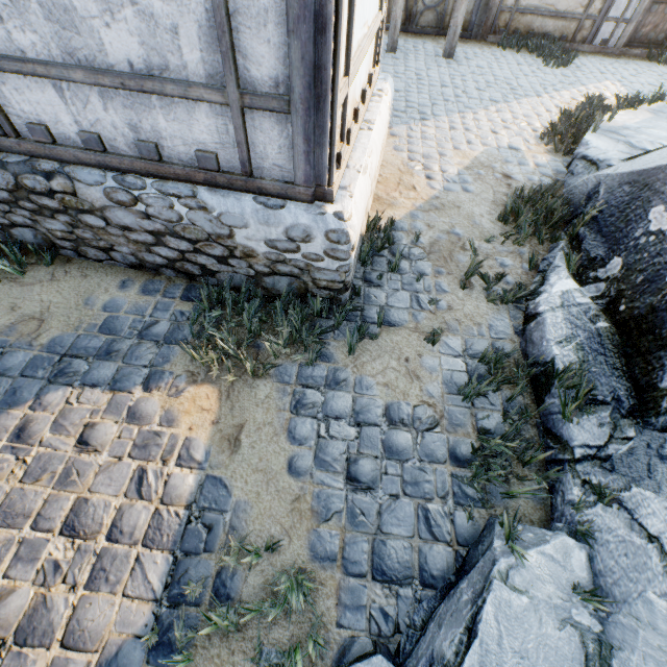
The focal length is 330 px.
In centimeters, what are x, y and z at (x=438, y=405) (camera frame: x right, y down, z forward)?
(87, 60, 277)

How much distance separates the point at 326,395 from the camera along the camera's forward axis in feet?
9.11

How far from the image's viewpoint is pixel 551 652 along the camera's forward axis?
1.74 meters

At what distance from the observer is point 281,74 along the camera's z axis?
202cm

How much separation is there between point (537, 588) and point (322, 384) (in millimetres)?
1871

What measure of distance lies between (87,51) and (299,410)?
2.81 meters

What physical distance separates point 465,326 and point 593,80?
28.5ft

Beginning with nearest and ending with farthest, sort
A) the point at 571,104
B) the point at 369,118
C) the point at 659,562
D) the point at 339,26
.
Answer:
1. the point at 339,26
2. the point at 659,562
3. the point at 369,118
4. the point at 571,104

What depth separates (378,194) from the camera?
455 cm

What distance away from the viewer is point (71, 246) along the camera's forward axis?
3.41 m

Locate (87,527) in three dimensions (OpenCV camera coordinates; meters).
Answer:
(-1.59, 1.25, 2.15)

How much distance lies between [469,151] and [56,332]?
603 cm

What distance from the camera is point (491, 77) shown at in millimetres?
7496

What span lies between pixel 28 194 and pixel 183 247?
1389 mm

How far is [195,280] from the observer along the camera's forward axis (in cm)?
344

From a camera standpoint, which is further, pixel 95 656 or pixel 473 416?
pixel 473 416

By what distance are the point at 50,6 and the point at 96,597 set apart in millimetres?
3509

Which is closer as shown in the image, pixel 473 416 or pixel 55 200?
pixel 473 416

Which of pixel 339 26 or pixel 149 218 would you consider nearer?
pixel 339 26

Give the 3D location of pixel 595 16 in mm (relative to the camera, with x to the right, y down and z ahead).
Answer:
(6705, -8118, 8531)

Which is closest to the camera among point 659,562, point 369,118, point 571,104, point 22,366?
point 659,562

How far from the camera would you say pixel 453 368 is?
118 inches

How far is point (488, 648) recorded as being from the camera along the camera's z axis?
5.57ft
